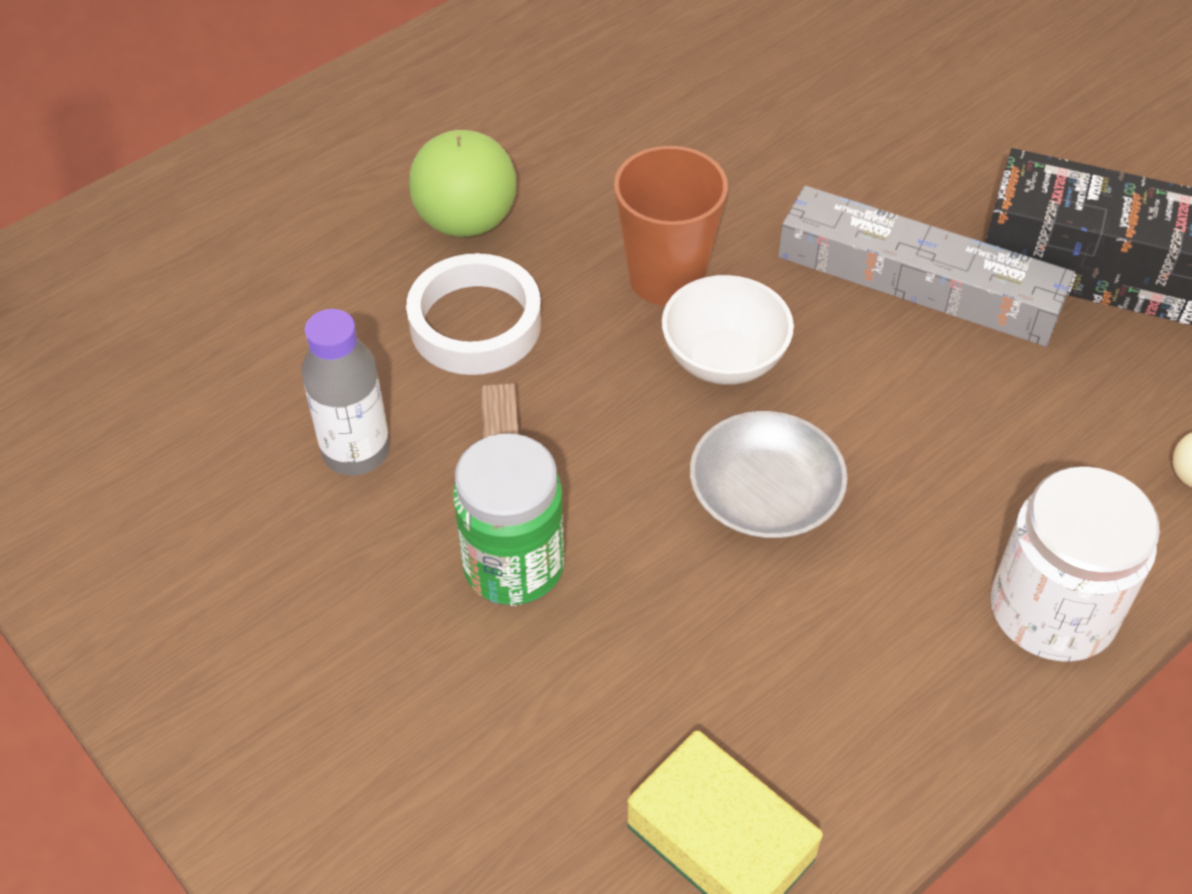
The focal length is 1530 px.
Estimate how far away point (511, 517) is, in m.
0.89
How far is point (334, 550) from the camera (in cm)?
99.8
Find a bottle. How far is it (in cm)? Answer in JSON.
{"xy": [344, 395], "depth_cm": 96.7}
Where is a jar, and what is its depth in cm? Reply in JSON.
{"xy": [510, 519], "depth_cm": 89.3}
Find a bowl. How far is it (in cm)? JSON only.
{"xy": [768, 474], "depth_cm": 102.8}
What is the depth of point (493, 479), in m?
0.90
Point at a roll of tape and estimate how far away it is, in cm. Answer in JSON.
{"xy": [469, 276], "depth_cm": 113.0}
